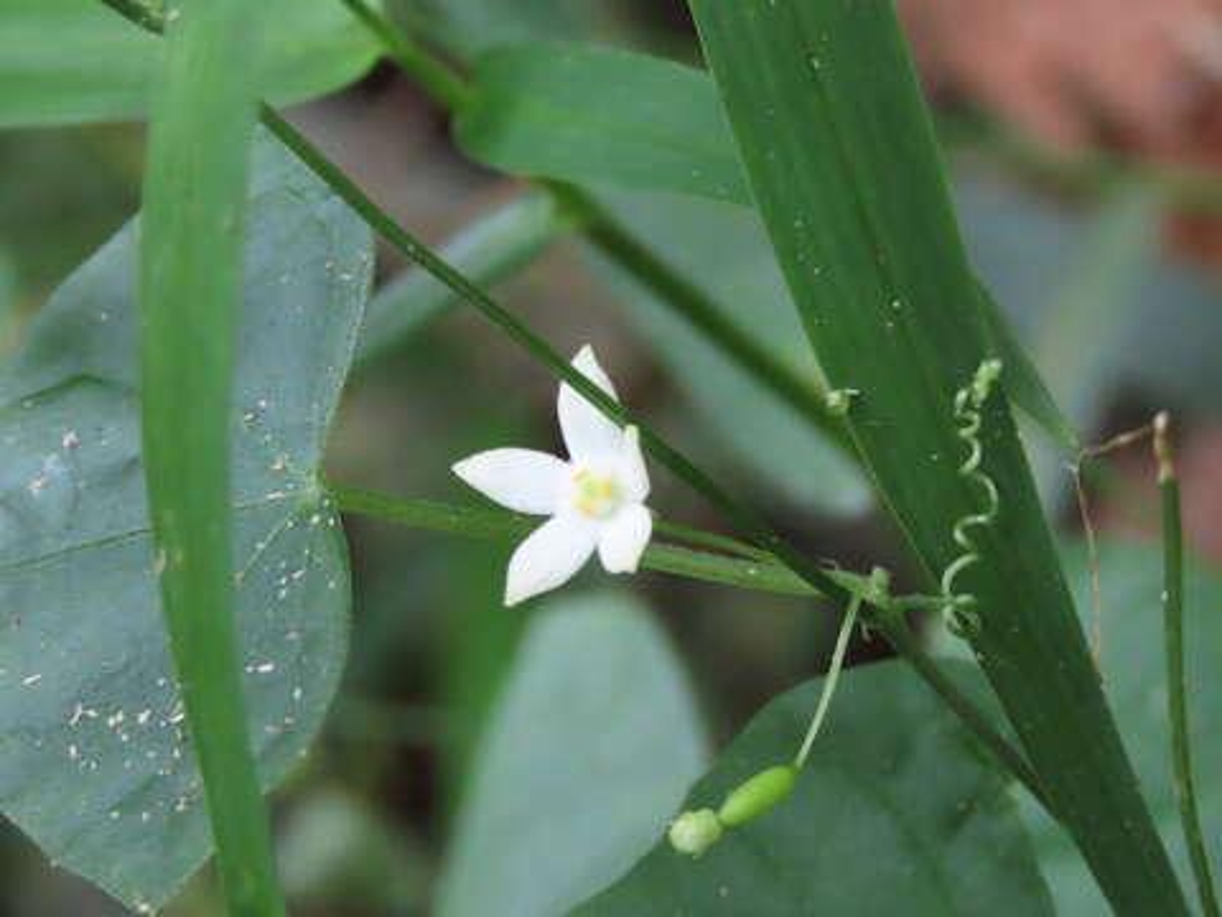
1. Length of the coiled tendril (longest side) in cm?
2.1
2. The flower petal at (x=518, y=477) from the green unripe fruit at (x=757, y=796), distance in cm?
3.2
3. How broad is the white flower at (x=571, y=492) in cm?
1.9
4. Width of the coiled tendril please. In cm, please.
0.3
